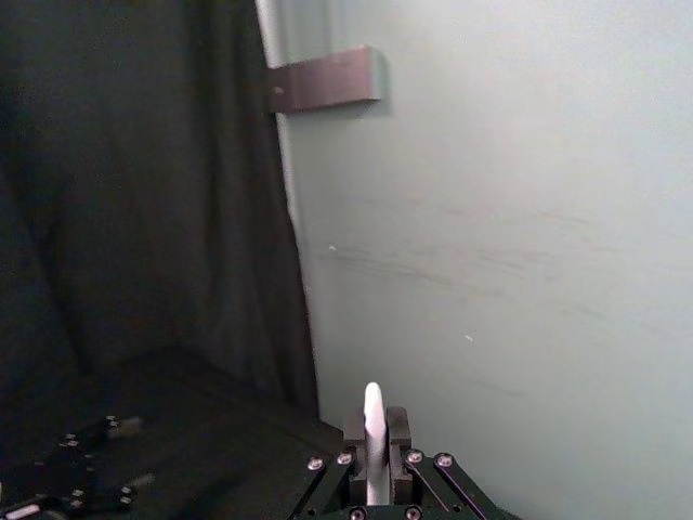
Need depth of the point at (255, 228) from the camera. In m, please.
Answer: 0.951
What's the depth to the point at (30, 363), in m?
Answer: 0.773
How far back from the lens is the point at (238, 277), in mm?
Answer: 974
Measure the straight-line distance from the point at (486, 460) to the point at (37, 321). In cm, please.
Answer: 89.7
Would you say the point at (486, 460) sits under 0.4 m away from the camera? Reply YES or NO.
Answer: NO
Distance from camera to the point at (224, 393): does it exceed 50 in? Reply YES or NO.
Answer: NO
